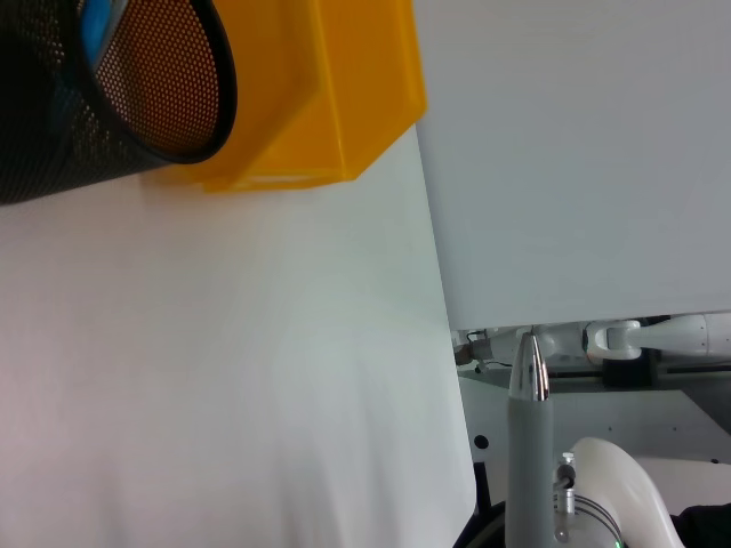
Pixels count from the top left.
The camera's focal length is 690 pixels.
The range from the camera to the pen holder at (104, 114) is 229 mm.
Looking through the camera, the trash can at (310, 93) is about 328 mm away.
Seen from the camera, of the spot at pixel (222, 314) and the spot at pixel (554, 387) the further one is the spot at pixel (554, 387).
In this image, the depth of the spot at pixel (659, 379) is roughly 1904 mm.
Between the spot at pixel (350, 212) and the spot at pixel (74, 30), the nearer to the camera turns out to be the spot at pixel (74, 30).
From the lens, the spot at pixel (617, 156) is about 697 mm away.
From the viewpoint of this photo, the spot at pixel (446, 128) is 766 mm away.
